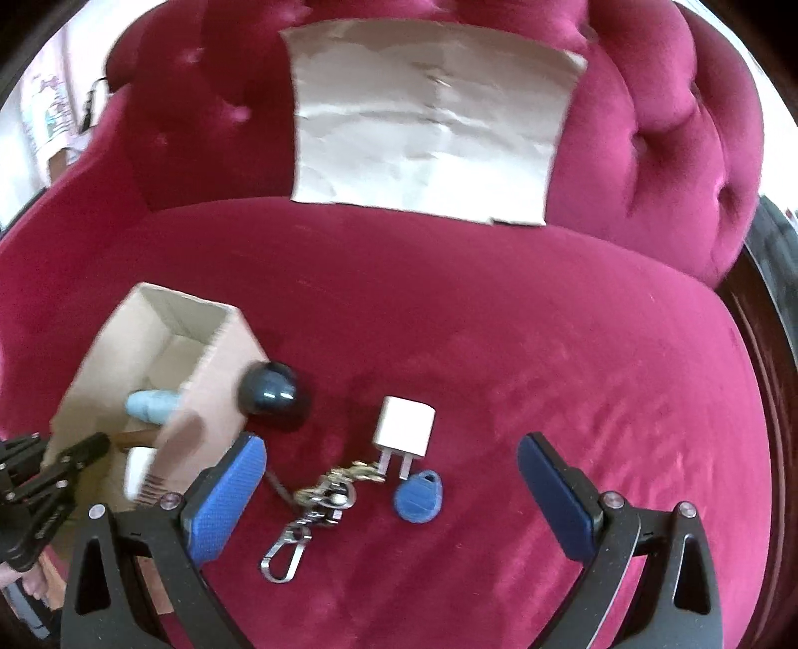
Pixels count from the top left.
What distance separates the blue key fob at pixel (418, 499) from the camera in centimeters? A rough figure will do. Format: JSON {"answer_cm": 16}
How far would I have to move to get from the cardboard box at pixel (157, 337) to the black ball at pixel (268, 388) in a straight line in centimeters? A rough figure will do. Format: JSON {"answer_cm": 14}
